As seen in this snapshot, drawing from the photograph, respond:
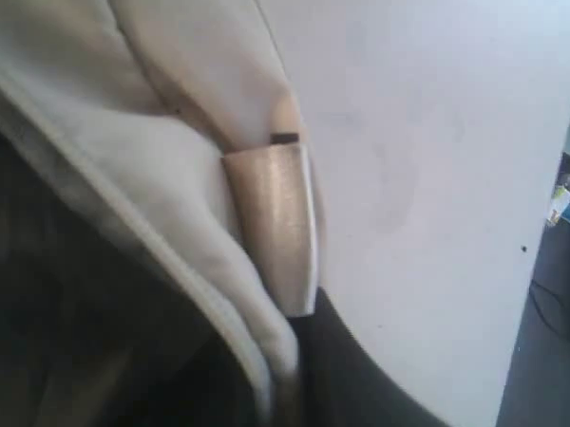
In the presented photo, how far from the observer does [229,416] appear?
0.066m

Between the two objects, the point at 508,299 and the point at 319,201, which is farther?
the point at 508,299

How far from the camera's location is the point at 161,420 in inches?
2.51

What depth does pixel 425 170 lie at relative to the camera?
31.0cm

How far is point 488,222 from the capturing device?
33.7 centimetres

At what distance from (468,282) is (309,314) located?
0.266 meters

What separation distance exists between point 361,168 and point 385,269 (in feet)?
0.224

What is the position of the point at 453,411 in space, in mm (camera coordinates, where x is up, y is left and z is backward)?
(-141, -120, -341)

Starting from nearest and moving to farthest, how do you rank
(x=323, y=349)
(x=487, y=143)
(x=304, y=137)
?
1. (x=323, y=349)
2. (x=304, y=137)
3. (x=487, y=143)

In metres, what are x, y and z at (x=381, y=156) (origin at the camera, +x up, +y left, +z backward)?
(0.036, -0.061, -0.296)

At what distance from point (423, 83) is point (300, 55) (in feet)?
0.289

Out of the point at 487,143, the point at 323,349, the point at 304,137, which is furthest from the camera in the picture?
the point at 487,143

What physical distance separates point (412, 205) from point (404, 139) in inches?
1.74

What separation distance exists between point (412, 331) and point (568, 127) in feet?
0.654

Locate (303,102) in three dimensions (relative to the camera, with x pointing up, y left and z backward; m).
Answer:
(0.064, -0.011, -0.271)

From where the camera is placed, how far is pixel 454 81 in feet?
1.021

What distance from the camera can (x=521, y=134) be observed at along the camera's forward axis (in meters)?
0.340

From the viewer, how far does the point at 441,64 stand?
30.5cm

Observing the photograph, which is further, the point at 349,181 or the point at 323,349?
the point at 349,181

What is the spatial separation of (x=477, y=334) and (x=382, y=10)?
0.233 m

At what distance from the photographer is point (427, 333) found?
326mm

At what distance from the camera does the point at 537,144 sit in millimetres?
347
